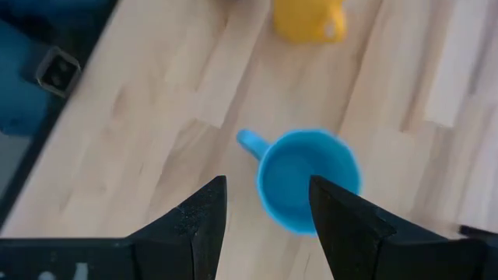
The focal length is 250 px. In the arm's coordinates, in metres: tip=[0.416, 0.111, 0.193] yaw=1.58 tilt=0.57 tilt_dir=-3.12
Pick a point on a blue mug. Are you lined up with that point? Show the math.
Blue mug: pixel (308, 152)
Where the gripper would land: (256, 190)
Error right in the image ≈ 0.056 m
Error up in the image ≈ 0.041 m
Image right, in the arm's axes = (cos(yaw), sin(yaw)) = (cos(1.58), sin(1.58)) = (-0.009, 1.000)
Image up, in the arm's axes = (-sin(yaw), cos(yaw)) = (-1.000, -0.009)
Move = error right · image right + error up · image up = 0.056 · (-0.009, 1.000) + 0.041 · (-1.000, -0.009) = (-0.042, 0.056) m
New position = tip + move = (0.416, 0.111) + (-0.042, 0.056) = (0.374, 0.167) m
Length of the move = √((-0.042)² + 0.056²) = 0.070 m
Lined up (within 0.02 m)? 0.070 ≥ 0.02, so no
